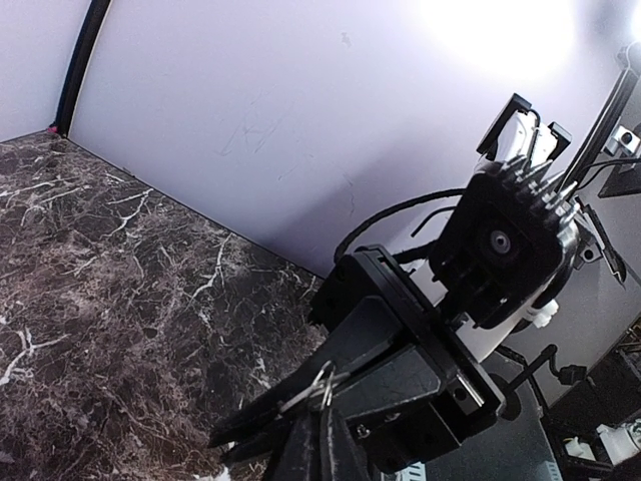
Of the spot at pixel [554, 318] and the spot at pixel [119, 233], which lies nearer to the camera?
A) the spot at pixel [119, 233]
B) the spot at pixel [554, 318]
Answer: A
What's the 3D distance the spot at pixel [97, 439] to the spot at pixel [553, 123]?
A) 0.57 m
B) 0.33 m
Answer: A
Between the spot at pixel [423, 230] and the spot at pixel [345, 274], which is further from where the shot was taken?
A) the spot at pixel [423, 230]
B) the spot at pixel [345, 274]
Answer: A
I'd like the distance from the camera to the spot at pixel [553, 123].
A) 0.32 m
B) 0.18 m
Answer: A
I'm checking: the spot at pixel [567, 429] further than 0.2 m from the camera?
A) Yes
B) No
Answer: A
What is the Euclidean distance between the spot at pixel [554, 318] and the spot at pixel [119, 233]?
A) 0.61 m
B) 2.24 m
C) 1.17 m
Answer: C
